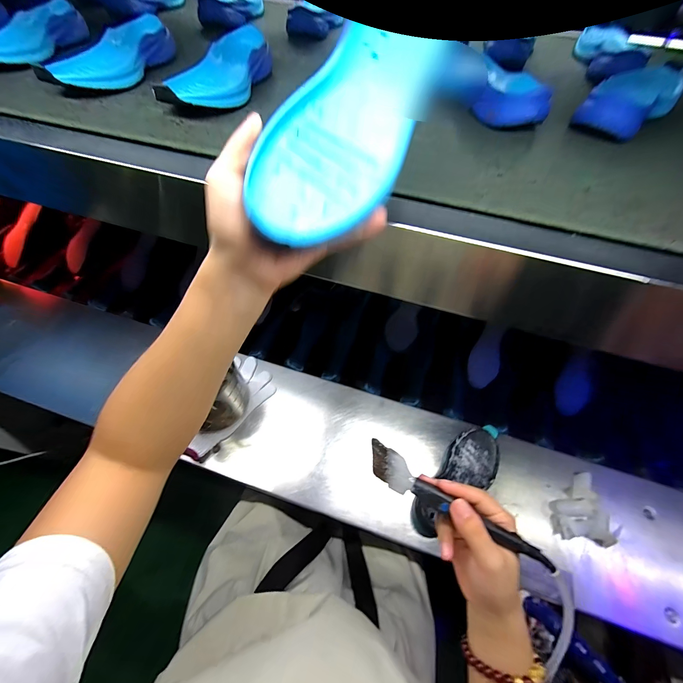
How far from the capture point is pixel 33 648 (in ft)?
0.473

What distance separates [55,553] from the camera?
170mm

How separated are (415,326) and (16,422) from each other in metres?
1.209

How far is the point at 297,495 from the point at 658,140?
75.4 cm

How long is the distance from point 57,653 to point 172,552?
0.404m

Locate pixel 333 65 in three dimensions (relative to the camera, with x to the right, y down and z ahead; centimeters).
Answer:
(-0.6, -20.0, 21.4)

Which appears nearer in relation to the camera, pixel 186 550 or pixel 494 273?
pixel 186 550

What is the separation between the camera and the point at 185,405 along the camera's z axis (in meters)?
0.235

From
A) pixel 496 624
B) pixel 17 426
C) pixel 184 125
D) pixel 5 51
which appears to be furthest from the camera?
pixel 17 426

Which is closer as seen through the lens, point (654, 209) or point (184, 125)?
point (654, 209)

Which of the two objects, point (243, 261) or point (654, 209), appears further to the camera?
point (654, 209)

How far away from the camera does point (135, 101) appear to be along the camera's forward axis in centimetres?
41.1

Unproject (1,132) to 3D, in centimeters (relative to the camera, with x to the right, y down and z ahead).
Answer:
(-40.0, -24.6, 34.6)

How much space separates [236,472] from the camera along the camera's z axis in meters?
0.566

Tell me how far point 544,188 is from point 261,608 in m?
0.552

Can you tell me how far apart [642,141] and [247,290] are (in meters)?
0.544

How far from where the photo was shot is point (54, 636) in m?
0.152

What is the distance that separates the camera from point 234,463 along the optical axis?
0.569 meters

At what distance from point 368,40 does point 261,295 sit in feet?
0.670

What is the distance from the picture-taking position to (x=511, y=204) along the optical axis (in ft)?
0.984

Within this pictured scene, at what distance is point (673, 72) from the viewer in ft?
1.449

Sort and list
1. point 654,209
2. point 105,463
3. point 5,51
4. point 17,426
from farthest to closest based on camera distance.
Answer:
point 17,426, point 5,51, point 654,209, point 105,463

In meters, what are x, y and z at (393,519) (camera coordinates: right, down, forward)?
(0.090, 0.308, 0.512)
